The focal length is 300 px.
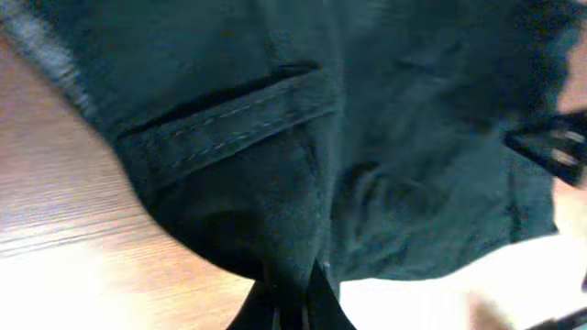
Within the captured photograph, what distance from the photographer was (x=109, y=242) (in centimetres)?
23.7

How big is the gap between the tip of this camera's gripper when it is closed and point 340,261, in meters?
0.206

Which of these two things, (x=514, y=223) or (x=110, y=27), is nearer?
(x=110, y=27)

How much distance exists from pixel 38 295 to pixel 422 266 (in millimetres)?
359

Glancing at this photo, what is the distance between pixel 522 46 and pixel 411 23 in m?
0.150

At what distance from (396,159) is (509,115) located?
0.154m

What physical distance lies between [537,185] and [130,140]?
1.493ft

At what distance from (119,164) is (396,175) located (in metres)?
0.250

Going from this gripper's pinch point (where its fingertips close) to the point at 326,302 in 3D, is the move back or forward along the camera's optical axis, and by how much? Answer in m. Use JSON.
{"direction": "back", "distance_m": 0.031}

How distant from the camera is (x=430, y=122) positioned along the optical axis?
307mm

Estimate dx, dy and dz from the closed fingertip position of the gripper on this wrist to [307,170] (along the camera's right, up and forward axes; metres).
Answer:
(0.012, 0.029, 0.149)

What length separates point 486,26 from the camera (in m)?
0.301

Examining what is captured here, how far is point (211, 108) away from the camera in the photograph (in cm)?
23.0

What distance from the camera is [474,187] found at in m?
0.341

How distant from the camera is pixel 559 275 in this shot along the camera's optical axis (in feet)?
1.580

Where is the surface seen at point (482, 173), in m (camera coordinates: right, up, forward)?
(0.217, -0.009, 0.341)

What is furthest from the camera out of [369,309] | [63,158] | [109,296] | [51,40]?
[369,309]

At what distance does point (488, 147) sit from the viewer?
0.335 m

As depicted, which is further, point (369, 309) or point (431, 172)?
point (369, 309)

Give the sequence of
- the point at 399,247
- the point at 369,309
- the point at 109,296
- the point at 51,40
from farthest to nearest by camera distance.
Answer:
the point at 369,309, the point at 399,247, the point at 109,296, the point at 51,40

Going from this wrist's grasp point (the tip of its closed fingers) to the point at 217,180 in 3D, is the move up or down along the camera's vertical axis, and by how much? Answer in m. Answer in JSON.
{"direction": "up", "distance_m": 0.023}

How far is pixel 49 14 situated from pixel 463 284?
51.5 cm

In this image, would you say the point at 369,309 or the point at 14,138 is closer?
the point at 14,138

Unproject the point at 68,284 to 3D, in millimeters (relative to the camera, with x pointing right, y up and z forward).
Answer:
(-181, -95, 235)

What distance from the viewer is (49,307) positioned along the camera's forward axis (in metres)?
0.235

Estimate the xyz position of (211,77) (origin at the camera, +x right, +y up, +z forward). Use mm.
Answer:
(-64, 68, 230)

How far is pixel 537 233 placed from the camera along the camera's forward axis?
37.7 cm
